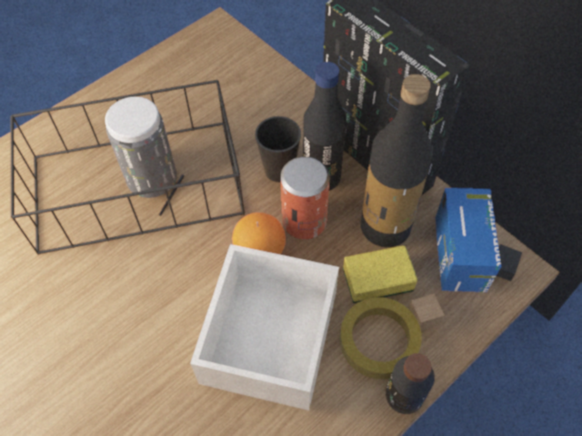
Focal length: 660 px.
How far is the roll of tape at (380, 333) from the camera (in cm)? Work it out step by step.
True size: about 11.1 cm
Edge pixels: (348, 363), (408, 309)
Size in the image = sqrt((408 - 348)^2 + (363 - 309)^2) = 81 px
Depth = focal length * true size / size in the image = 660 * 11.1 / 81 = 90.4 cm
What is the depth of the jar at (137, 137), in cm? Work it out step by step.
True size: about 13.8 cm
Edge pixels: (127, 98), (151, 188)
Size in the image = sqrt((151 - 127)^2 + (188 - 98)^2) = 93 px
Depth = focal length * true size / size in the image = 660 * 13.8 / 93 = 97.9 cm
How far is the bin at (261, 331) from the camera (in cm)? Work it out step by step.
True size: about 18.3 cm
Edge pixels: (247, 395), (280, 255)
Size in the image = sqrt((280 - 247)^2 + (395 - 255)^2) = 144 px
Depth = focal length * true size / size in the image = 660 * 18.3 / 144 = 83.9 cm
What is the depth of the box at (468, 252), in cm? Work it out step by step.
True size: about 14.3 cm
Edge pixels: (463, 188), (472, 290)
Size in the image = sqrt((472 - 463)^2 + (290 - 188)^2) = 102 px
Depth = focal length * true size / size in the image = 660 * 14.3 / 102 = 92.5 cm
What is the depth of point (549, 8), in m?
1.12
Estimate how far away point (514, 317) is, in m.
0.90
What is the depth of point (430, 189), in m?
1.01
